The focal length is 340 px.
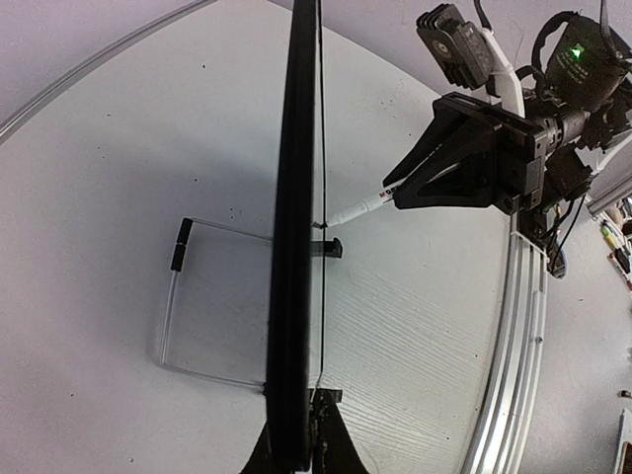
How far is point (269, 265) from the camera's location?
351 mm

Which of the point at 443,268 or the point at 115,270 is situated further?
the point at 443,268

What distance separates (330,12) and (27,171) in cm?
62.8

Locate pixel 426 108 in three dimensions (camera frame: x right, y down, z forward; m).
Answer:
(0.222, -0.231, 0.576)

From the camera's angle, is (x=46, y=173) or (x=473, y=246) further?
(x=473, y=246)

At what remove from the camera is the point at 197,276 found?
32.2cm

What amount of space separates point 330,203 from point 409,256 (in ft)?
0.391

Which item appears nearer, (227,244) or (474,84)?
(474,84)

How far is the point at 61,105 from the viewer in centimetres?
35.9

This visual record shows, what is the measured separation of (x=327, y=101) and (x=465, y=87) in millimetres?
333

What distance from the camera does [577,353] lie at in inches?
16.56

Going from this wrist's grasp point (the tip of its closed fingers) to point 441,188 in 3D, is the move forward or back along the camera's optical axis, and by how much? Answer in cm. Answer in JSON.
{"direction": "forward", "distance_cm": 13.2}

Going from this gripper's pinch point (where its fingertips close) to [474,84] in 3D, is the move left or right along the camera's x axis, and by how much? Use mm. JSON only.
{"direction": "right", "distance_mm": 105}

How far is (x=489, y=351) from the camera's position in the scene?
0.381 metres

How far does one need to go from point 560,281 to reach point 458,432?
1.144 feet

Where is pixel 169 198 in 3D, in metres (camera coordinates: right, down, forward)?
(-0.153, -0.035, 0.350)

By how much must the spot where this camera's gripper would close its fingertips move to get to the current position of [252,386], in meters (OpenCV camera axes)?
(-0.052, 0.093, 0.195)

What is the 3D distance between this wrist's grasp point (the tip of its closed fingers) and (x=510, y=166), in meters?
0.200

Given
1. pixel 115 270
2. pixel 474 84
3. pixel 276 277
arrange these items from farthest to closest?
pixel 115 270 → pixel 474 84 → pixel 276 277

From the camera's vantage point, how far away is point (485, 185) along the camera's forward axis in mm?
217

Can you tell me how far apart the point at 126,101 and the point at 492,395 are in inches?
24.39

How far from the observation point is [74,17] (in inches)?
13.67

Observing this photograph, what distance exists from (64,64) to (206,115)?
0.270 metres

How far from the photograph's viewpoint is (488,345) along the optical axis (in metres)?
0.385

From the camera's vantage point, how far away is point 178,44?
0.472m

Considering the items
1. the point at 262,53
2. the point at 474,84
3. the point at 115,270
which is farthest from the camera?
the point at 262,53

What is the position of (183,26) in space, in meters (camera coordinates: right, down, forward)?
(-0.225, -0.370, 0.502)
